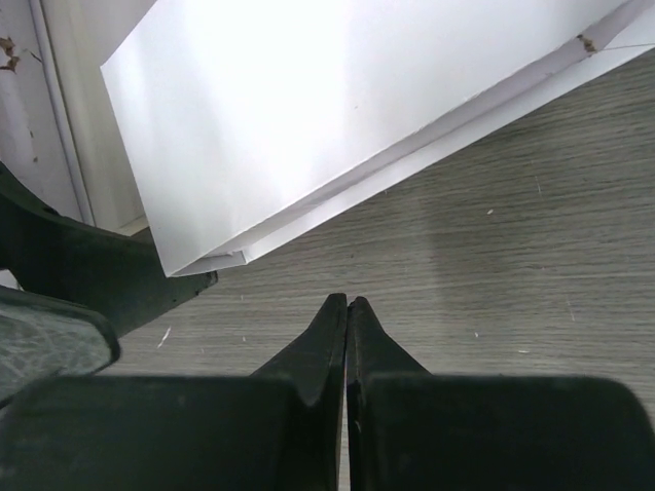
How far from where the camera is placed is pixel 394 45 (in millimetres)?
103

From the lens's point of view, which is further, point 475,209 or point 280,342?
point 280,342

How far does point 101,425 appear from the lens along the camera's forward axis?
0.033 meters

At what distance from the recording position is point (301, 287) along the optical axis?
0.850 feet

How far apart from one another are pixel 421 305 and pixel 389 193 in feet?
0.191

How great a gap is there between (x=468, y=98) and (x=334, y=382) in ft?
0.216

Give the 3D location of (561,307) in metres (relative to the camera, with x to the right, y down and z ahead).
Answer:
(0.100, 0.026, 0.182)

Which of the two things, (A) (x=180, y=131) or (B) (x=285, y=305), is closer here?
(A) (x=180, y=131)

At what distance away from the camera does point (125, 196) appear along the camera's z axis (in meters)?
0.236

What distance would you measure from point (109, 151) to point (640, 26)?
23.4cm

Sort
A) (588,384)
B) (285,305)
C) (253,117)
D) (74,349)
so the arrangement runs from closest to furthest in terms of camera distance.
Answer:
(588,384)
(74,349)
(253,117)
(285,305)

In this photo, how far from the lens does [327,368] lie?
0.085 m

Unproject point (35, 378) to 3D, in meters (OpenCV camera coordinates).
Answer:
(-0.068, 0.031, 0.106)

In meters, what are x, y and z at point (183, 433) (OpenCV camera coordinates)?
(-0.010, 0.014, 0.032)

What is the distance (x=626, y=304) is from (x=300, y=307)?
0.163 m

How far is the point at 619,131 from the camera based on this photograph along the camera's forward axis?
165 millimetres

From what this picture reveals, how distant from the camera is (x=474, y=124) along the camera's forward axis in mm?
120

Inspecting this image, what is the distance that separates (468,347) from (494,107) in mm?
127

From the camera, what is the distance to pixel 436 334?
214 mm

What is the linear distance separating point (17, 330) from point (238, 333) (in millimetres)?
191

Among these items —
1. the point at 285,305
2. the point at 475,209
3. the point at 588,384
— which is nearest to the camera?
the point at 588,384

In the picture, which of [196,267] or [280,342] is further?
[280,342]

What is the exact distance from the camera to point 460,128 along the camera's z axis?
11.9cm
